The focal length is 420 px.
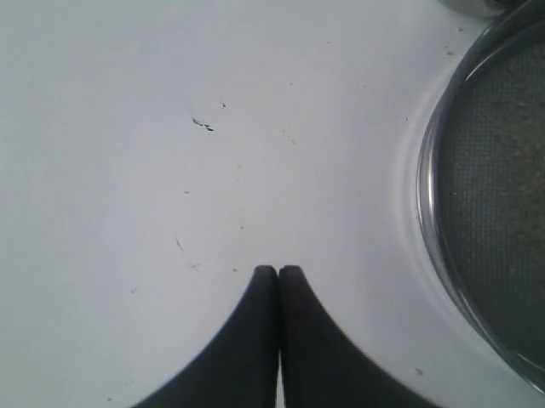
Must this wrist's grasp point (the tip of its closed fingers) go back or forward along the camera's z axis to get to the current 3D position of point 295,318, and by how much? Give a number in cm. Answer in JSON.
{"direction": "back", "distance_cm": 3.3}

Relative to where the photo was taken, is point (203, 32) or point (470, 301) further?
point (203, 32)

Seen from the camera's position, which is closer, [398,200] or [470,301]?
[470,301]

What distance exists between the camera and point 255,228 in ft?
0.76

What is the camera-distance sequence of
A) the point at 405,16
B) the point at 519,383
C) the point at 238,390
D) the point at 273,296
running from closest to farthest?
the point at 238,390 < the point at 273,296 < the point at 519,383 < the point at 405,16

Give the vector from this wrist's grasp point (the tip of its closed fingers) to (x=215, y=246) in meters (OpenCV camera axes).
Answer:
(-0.032, 0.002, 0.113)

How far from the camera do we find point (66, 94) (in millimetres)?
253

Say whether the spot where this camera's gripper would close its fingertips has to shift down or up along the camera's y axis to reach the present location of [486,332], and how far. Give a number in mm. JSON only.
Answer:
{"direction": "down", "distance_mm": 28}

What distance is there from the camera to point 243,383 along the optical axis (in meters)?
0.06

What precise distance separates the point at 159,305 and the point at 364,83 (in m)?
0.17

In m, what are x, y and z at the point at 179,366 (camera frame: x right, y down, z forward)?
(-0.049, 0.097, 0.225)

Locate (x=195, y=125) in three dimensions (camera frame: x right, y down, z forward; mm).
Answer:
(-44, -35, 243)

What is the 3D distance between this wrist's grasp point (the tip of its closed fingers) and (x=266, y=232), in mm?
111

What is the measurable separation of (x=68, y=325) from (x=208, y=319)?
7.8 cm

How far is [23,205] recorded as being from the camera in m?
0.24

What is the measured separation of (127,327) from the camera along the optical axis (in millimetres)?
230

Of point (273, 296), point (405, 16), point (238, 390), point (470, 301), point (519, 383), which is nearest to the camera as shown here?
point (238, 390)

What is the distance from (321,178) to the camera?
0.763ft

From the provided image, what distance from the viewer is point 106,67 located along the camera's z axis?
9.97 inches

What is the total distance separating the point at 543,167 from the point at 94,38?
26.2 cm

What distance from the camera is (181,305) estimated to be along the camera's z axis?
22.9cm

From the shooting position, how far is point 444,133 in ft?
0.73

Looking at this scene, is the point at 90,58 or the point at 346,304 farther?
the point at 90,58

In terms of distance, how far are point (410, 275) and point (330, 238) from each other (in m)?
0.04

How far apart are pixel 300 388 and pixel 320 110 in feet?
0.62

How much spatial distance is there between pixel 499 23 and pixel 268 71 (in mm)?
117

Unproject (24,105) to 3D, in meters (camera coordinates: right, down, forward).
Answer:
(-0.148, -0.048, 0.254)
